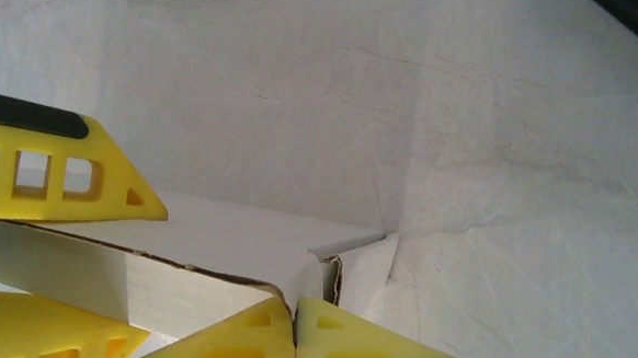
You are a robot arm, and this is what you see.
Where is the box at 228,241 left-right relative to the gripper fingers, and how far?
left by 2 cm

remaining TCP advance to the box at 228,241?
about 3 cm

